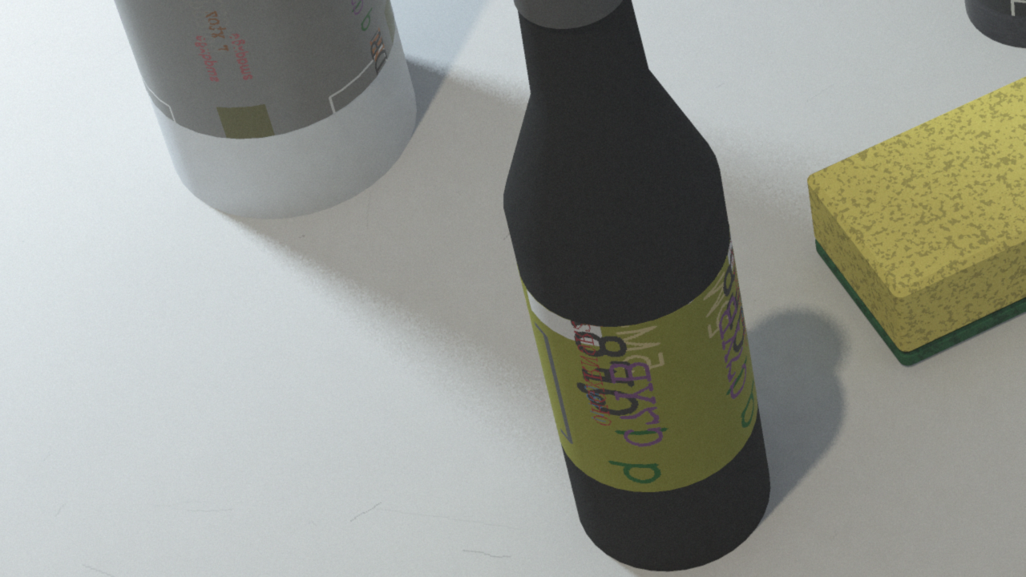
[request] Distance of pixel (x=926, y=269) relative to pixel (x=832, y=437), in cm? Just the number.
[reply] 5.9
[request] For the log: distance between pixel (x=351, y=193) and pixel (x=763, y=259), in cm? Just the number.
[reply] 14.6
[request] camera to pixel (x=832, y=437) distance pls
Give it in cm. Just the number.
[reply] 93.3
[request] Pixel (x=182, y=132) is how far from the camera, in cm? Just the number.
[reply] 101.5
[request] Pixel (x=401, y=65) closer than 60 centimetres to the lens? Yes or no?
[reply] No.
